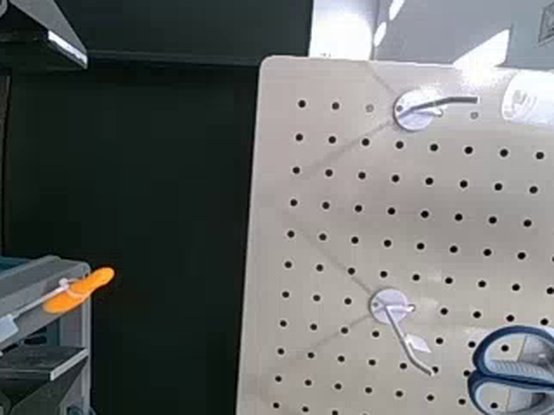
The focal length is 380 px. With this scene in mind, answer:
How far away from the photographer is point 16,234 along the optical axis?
0.383 meters

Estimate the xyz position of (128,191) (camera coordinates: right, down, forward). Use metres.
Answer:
(-0.148, -0.016, 0.372)

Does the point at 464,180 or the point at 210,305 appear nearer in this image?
the point at 464,180

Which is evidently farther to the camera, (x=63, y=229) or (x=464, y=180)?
(x=63, y=229)

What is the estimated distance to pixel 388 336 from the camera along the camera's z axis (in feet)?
1.140

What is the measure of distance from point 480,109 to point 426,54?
0.235ft

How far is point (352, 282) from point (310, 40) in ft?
0.745

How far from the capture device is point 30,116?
0.372m

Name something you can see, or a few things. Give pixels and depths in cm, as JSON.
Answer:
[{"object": "board", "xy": [421, 260], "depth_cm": 33.5}]

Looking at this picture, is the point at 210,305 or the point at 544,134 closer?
the point at 544,134

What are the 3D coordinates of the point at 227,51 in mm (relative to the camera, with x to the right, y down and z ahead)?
(-47, -148, 355)

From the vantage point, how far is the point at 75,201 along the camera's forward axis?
0.377 m

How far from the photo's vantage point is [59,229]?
15.00 inches

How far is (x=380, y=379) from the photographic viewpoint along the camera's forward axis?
0.353 m

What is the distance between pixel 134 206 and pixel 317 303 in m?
0.204

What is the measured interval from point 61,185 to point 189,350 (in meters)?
0.214

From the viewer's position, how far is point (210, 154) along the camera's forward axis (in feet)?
1.188

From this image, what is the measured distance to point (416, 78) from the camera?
31.7cm
